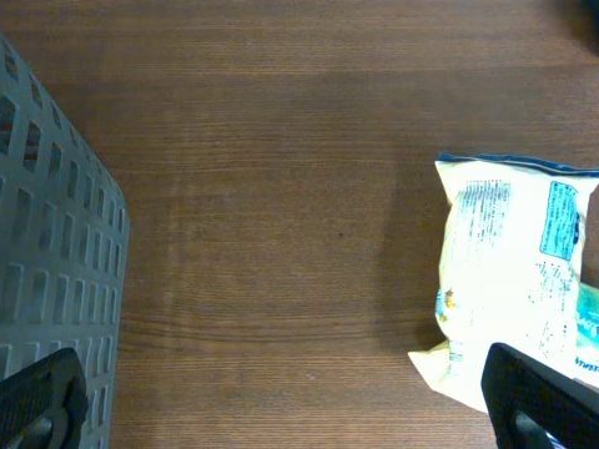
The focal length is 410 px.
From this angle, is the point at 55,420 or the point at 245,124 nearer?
the point at 55,420

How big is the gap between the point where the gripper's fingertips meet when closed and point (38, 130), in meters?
0.188

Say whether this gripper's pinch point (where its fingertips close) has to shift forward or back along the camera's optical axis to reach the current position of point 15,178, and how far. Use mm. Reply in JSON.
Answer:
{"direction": "forward", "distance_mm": 88}

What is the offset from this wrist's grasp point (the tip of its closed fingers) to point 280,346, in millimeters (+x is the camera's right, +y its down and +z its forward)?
(-13, 74, 265)

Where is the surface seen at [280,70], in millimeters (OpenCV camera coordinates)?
(-21, -164, 430)

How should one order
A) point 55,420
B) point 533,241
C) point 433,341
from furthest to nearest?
point 433,341, point 533,241, point 55,420

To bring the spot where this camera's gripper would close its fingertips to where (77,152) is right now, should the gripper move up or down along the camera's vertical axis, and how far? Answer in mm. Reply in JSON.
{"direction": "up", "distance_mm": 80}

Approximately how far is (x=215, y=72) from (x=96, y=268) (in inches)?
9.61

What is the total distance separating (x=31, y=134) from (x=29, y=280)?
0.242 ft

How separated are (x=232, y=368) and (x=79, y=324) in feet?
0.456

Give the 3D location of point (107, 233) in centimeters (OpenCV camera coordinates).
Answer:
(-15.3, 0.7, 31.7)

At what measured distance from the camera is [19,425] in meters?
0.071

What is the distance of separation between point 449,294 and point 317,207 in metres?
0.143

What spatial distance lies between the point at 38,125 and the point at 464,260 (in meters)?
0.302

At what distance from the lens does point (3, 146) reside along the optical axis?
173 mm

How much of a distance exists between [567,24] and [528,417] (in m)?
0.502

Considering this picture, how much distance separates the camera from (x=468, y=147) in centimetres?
40.5

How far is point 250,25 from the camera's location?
0.445 meters

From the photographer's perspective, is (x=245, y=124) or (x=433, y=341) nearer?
(x=433, y=341)

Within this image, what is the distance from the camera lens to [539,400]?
7.7 centimetres

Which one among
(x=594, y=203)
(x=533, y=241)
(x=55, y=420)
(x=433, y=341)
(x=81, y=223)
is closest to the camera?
(x=55, y=420)

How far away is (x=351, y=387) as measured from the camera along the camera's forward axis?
351mm

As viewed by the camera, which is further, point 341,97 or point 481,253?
point 341,97

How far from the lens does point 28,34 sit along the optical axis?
44.6cm

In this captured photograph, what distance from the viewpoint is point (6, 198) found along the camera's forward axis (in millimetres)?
177

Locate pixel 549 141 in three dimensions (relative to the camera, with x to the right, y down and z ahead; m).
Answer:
(0.247, -0.082, 0.406)

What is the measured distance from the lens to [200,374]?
354 mm
